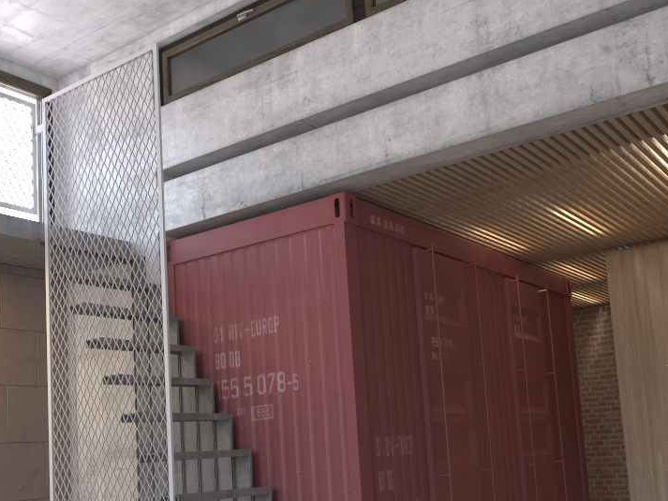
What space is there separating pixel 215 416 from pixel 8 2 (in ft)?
12.7

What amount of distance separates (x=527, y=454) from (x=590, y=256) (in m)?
2.46

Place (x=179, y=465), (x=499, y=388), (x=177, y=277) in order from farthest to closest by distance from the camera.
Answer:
1. (x=499, y=388)
2. (x=177, y=277)
3. (x=179, y=465)

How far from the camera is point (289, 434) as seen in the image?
6194mm

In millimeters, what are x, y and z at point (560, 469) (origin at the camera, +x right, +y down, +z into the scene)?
(2522, 2433, 8998)

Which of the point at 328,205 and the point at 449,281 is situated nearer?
the point at 328,205

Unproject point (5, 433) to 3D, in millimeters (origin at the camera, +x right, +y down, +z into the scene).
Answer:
(-2836, 1565, 6851)

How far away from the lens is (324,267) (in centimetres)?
626

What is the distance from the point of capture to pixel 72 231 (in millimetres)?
6911

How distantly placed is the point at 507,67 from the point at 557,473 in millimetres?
5136

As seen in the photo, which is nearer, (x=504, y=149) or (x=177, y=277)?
(x=504, y=149)

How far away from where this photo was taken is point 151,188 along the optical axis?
7.37 metres

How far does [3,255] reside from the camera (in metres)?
6.95

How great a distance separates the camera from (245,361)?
6566 mm

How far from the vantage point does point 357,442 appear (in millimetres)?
5813

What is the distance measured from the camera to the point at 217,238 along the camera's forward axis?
6.93m

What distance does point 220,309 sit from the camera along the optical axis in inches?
268

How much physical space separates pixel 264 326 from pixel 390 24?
242cm

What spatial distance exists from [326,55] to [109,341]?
8.85 feet

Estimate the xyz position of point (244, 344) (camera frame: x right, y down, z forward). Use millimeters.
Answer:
(-730, 760, 6608)

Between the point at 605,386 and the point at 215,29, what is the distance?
27.4 ft

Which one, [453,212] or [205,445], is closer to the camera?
[205,445]

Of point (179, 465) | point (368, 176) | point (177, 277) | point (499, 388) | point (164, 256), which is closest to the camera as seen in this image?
point (164, 256)
